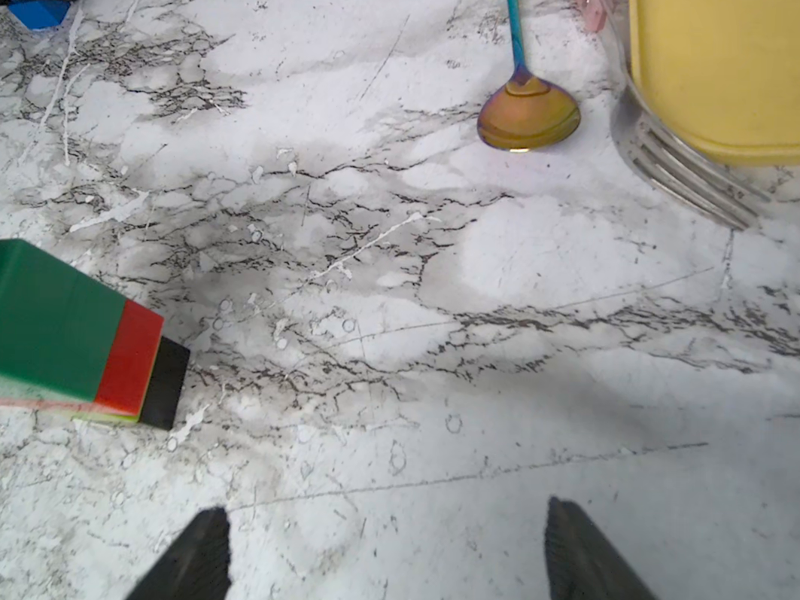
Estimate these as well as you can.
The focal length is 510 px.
> If an object sitting exactly at the photo's centre swapped places with the spoon at x=528, y=118, which way would the spoon at x=528, y=118 move, left or right? Format: JSON
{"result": "left"}
> Would shifting the gripper slightly leftward, as seen by the camera, bring it nearer to the spoon at x=528, y=118? Format: JSON
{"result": "no"}
